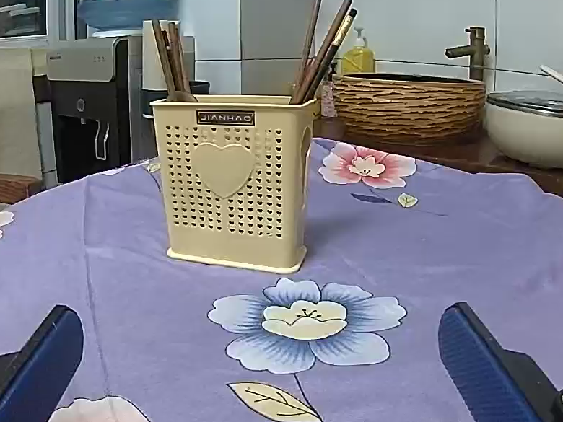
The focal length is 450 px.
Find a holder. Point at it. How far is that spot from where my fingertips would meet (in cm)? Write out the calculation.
Where the fingertips would meet: at (262, 301), depth ≈ 12.9 cm
Holder: at (233, 185), depth ≈ 39.4 cm
Forward = object depth - fingertip depth = 39.4 - 12.9 = 26.5 cm
Right of the fingertips ≈ -2.3 cm
Down from the fingertips ≈ -3.0 cm
Distance = sqrt(forward^2 + right^2 + down^2) = sqrt(26.5^2 + (-2.3)^2 + (-3.0)^2) = 26.8 cm
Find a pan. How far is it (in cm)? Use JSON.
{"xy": [548, 134], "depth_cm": 69.1}
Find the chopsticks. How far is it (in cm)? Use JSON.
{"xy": [325, 49], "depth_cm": 39.3}
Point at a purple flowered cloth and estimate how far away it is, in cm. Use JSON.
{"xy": [332, 362], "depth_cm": 27.5}
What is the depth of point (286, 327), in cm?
31.9
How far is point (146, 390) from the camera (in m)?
0.25
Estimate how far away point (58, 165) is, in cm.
122.3
